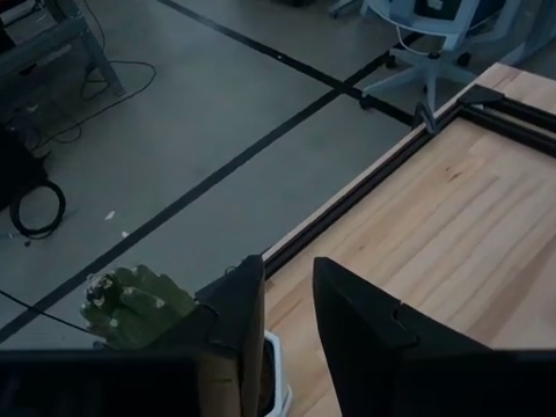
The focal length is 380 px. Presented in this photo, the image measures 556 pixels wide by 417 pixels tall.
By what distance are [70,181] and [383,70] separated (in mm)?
1914

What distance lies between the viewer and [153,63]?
8.724ft

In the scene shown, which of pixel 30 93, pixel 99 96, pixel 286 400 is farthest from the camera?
pixel 99 96

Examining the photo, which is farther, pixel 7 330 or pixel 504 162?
pixel 7 330

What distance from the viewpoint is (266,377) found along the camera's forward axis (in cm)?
38.9

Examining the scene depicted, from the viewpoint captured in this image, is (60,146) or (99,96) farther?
(99,96)

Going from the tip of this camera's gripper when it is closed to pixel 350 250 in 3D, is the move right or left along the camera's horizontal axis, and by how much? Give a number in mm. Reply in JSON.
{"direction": "right", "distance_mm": 112}

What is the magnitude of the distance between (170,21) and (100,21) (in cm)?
72.2

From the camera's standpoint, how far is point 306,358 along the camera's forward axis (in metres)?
0.519

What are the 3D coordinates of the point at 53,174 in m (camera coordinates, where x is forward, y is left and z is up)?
(2.104, 1.311, 0.200)

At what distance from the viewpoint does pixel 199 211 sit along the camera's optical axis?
1783 mm

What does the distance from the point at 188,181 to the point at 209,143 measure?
0.280 m

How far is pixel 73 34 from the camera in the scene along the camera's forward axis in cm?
211.7

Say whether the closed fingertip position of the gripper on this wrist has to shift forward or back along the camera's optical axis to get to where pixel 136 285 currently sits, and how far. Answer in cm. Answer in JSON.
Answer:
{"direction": "forward", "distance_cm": 11.6}

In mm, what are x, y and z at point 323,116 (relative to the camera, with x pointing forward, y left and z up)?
(2051, -243, 497)

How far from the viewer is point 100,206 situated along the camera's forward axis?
1897mm

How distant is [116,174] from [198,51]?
3.872 ft

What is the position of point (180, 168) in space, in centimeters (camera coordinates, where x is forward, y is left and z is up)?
(198.2, 52.6, 21.4)

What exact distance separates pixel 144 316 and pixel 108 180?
1993 mm

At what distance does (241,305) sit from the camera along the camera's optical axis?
0.074 meters

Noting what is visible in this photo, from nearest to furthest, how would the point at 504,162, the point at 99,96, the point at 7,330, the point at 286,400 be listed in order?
the point at 286,400 < the point at 504,162 < the point at 7,330 < the point at 99,96

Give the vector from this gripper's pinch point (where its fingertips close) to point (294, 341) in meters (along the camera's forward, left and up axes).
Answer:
(0.425, -0.020, -0.169)

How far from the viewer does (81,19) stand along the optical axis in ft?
6.908

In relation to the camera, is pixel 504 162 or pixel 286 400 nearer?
pixel 286 400

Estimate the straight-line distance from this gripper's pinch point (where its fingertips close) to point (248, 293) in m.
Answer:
0.031

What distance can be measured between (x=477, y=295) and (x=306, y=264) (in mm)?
246

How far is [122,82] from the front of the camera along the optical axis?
2578 millimetres
